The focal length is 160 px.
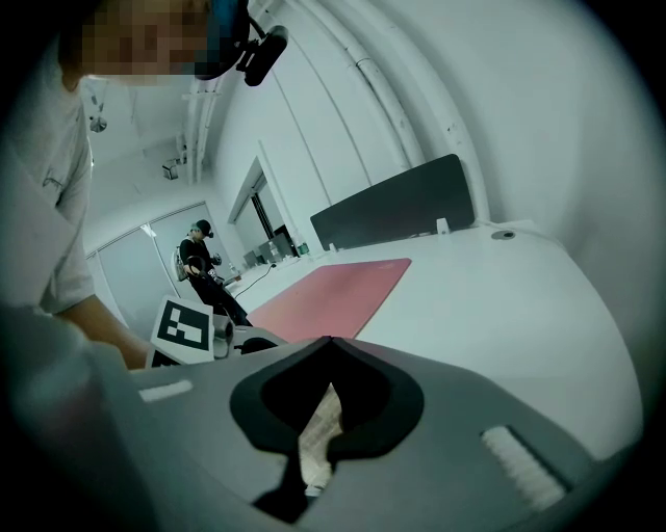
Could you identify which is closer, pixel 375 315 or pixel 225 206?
pixel 375 315

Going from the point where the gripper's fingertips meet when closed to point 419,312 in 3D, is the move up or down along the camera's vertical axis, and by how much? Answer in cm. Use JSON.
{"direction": "down", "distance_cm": 2.9}

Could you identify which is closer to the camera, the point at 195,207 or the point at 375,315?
the point at 375,315

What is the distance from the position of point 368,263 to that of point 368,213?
25.9cm

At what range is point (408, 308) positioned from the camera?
25.5 centimetres

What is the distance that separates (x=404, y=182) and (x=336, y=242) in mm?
488

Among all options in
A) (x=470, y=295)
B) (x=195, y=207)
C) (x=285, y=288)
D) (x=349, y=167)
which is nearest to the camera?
(x=470, y=295)

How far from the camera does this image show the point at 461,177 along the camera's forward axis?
37.6 centimetres

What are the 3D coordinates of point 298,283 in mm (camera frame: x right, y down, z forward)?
(-151, 87, 642)

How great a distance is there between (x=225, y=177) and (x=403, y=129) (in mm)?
2539

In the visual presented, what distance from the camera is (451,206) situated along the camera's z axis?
0.44 meters

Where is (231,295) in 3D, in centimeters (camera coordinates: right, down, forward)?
(-78.4, 25.6, 106.5)

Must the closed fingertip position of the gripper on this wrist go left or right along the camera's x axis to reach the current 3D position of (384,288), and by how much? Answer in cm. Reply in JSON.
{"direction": "right", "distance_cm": 12.2}

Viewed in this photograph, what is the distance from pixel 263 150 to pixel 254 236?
5.017 ft

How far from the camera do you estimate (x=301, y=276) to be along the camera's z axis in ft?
2.37

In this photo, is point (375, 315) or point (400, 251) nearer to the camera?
point (375, 315)

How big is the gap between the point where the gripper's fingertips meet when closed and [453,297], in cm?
23.7

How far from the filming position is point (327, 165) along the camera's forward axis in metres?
0.83

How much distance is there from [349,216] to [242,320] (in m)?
1.14

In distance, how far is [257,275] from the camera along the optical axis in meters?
1.34

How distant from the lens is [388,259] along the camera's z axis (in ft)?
1.65

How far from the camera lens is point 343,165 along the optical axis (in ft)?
2.51

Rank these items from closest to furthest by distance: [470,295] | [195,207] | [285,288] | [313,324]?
[470,295] → [313,324] → [285,288] → [195,207]

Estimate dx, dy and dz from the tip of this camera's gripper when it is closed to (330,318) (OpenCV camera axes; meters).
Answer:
(-0.001, 0.066, 0.215)

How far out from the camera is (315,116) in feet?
2.31

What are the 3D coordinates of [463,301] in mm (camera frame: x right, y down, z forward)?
(204, 63, 204)

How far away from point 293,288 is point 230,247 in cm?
295.3
